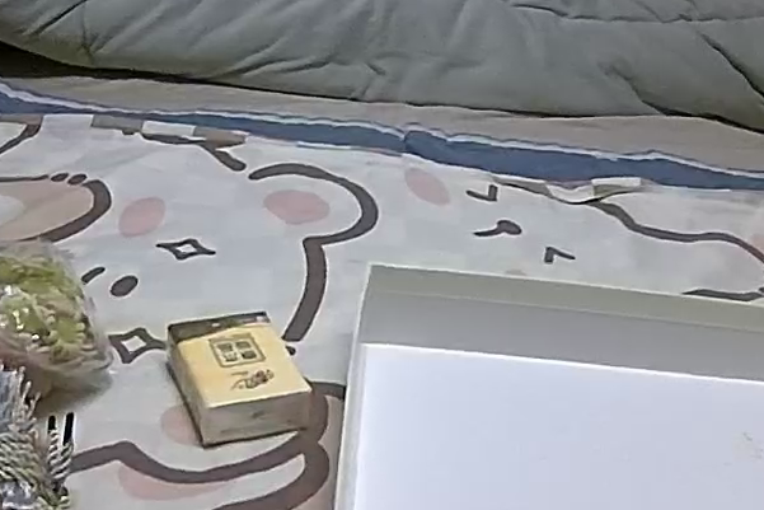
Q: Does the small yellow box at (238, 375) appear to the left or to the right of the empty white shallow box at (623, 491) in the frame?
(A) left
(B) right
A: (A)
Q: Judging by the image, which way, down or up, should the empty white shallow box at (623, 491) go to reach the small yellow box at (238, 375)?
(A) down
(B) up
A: (B)
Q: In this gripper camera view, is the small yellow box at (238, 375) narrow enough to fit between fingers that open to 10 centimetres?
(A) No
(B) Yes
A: (B)
